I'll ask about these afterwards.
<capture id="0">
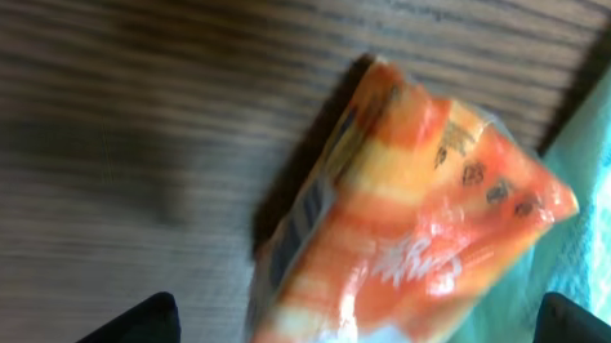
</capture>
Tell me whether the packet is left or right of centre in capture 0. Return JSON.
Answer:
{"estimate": "right"}
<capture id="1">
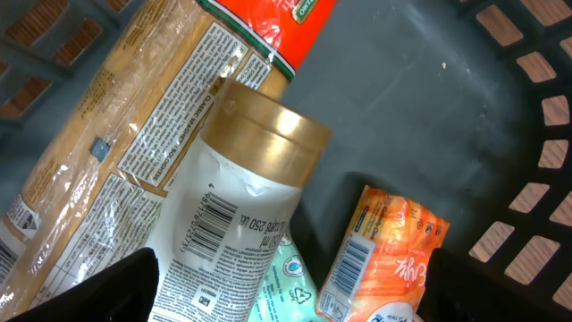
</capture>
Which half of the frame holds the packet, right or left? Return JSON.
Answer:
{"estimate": "right"}
